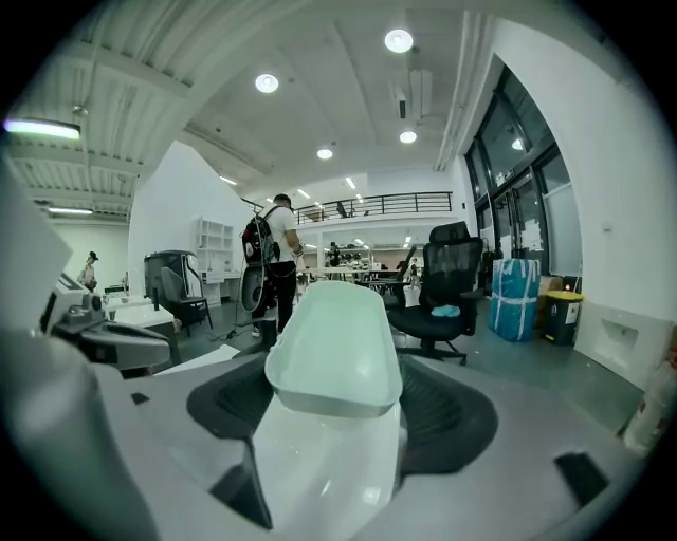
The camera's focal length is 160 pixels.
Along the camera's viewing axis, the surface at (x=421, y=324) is 33 inches out.
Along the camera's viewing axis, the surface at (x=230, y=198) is 124 inches out.
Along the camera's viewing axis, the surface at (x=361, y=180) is 228 inches out.
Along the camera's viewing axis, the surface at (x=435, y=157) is 168 inches out.
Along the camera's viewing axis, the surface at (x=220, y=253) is 117 inches out.
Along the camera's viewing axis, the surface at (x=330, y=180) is 233 inches out.
